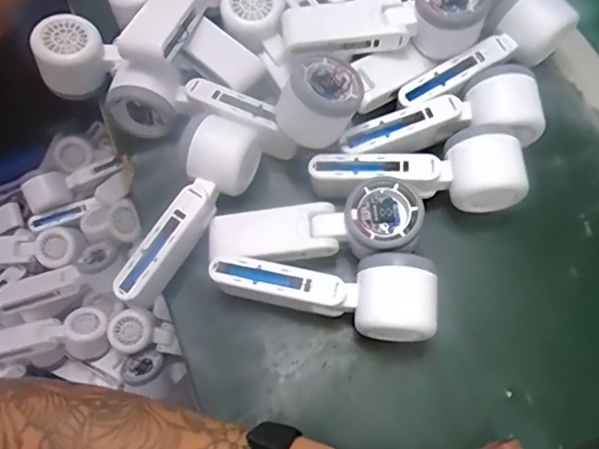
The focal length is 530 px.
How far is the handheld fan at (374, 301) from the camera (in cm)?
39.4
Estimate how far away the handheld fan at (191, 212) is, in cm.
42.8
